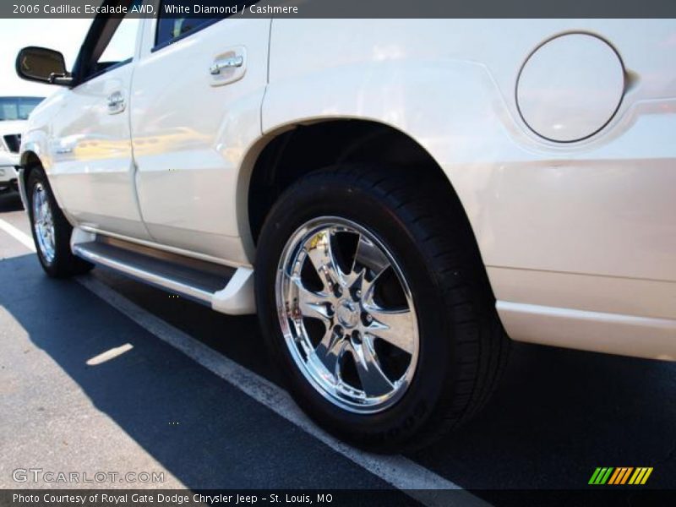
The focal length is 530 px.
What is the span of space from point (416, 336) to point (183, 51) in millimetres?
1575

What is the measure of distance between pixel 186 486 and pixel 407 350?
89cm

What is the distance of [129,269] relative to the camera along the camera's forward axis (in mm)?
2957

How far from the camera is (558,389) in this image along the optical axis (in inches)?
89.9

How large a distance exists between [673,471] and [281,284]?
148cm

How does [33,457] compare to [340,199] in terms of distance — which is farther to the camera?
[33,457]

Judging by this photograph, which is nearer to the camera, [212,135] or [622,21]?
[622,21]

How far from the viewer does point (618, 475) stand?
5.73 feet

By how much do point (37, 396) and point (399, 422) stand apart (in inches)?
70.8

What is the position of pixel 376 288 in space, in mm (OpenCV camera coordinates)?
(133, 121, 1847)

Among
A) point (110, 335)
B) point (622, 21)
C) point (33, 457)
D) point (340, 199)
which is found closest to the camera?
point (622, 21)

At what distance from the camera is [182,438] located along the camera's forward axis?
2.09 m

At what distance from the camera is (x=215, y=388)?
2465 mm

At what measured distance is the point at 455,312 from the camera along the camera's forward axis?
1525mm

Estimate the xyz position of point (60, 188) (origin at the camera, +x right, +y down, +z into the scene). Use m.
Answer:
(-1.93, -0.46, 3.72)

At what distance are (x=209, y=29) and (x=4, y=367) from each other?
2092mm

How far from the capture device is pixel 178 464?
194 cm

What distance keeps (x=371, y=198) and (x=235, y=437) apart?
1.10 meters

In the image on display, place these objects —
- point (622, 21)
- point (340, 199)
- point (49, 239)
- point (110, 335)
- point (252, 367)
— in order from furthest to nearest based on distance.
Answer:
point (49, 239), point (110, 335), point (252, 367), point (340, 199), point (622, 21)

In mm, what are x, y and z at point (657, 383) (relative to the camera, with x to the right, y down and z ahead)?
(1379, 559, 2303)

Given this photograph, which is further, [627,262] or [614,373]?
[614,373]

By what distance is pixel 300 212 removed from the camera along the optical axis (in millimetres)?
1881

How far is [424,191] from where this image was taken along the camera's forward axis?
5.26 ft
